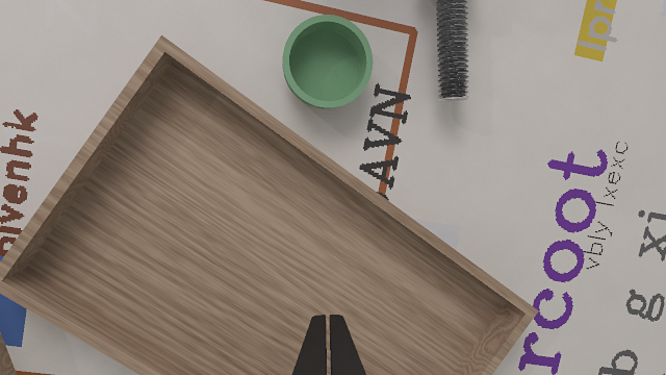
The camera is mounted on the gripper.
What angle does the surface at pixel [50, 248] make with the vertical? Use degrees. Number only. 90
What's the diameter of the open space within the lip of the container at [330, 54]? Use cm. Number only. 2.8
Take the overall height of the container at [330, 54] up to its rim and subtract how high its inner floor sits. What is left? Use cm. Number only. 1.3
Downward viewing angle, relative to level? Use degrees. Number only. 80
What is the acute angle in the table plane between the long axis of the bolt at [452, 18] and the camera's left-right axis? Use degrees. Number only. 87
